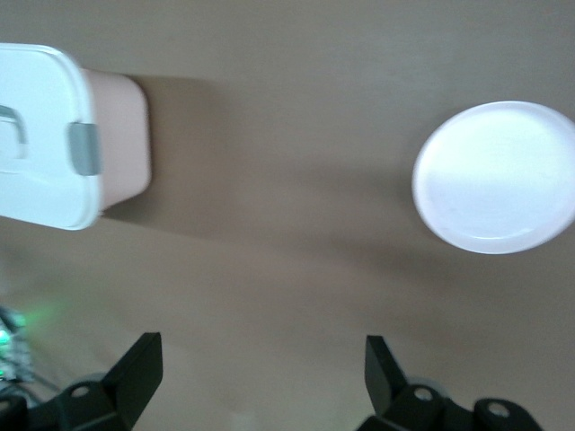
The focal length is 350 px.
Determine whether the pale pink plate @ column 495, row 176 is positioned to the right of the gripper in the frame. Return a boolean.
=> true
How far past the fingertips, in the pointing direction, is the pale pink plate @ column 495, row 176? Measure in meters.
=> I'd say 0.261m.
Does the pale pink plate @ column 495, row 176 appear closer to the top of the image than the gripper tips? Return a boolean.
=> True.
